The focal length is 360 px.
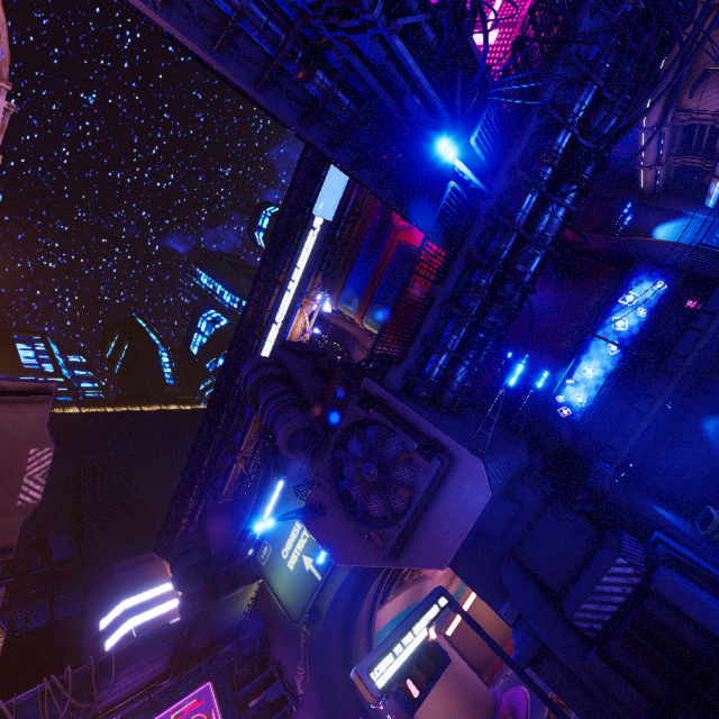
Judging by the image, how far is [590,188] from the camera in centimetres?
1338

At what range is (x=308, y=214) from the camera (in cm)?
4594

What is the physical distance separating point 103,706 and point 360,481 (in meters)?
16.9

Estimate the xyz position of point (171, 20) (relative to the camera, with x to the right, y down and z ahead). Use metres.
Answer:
(-4.94, -8.89, 9.44)

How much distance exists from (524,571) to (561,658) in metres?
2.82

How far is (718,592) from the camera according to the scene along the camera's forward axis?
1075 centimetres

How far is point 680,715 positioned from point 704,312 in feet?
58.2

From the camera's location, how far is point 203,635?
20.2m

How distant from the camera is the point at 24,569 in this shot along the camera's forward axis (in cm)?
6059

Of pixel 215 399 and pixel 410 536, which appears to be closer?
pixel 410 536

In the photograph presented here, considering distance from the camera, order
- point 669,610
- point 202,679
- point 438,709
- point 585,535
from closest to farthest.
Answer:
point 669,610 → point 585,535 → point 202,679 → point 438,709

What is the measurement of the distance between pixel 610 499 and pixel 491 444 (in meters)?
6.46

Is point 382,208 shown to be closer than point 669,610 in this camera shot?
No

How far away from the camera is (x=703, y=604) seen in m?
9.68

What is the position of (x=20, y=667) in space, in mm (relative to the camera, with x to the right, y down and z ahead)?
(-53440, 48654, 56719)

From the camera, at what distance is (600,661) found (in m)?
10.9

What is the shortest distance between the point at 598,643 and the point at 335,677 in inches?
697

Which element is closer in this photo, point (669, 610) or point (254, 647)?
point (669, 610)

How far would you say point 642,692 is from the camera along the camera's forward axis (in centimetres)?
1038

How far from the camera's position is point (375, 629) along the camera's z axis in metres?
26.0

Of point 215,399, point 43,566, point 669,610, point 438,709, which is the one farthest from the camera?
point 43,566

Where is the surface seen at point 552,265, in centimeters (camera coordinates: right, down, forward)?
(1460, -711, 2723)

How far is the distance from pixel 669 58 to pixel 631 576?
86.4 feet
